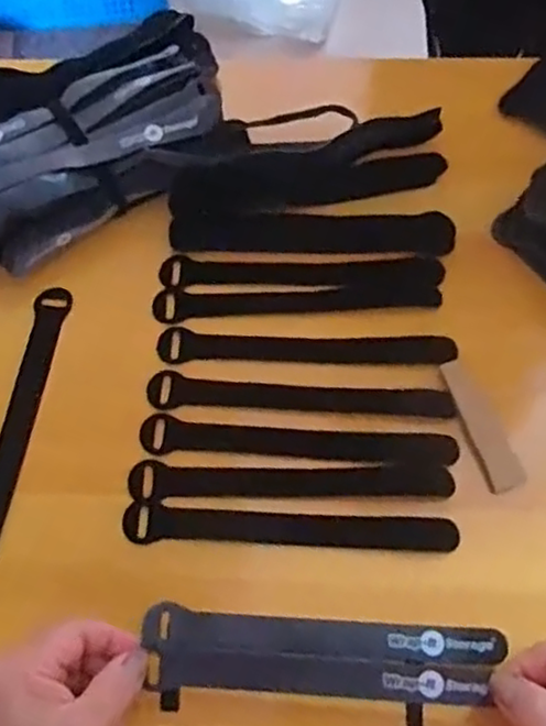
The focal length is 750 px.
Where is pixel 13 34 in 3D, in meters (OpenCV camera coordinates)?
(-0.482, -0.610, 1.367)

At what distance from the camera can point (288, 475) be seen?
47.3cm

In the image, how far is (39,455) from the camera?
47.8cm

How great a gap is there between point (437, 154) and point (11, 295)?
12.67 inches

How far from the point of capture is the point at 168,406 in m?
0.488

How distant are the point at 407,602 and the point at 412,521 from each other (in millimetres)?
48

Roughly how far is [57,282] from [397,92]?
290 millimetres

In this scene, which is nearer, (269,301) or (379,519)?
(379,519)

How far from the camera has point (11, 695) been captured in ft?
1.158

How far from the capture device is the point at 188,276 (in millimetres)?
532

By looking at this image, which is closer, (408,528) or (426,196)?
(408,528)

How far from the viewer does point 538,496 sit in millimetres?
451

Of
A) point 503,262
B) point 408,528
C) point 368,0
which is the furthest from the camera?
point 368,0

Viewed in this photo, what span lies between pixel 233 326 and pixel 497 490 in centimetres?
20.0

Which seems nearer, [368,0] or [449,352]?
[449,352]

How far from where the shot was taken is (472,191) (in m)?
0.542

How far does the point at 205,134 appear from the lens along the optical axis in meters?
0.527

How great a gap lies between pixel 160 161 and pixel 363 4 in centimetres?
110.6

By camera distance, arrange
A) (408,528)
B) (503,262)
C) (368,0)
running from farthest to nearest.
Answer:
1. (368,0)
2. (503,262)
3. (408,528)

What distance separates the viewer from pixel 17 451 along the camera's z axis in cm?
47.6

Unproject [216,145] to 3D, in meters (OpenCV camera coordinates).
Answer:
(-0.041, -0.156, 0.532)

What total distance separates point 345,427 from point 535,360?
133 millimetres

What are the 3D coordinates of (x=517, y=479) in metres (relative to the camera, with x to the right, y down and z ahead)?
(0.148, 0.070, 0.458)
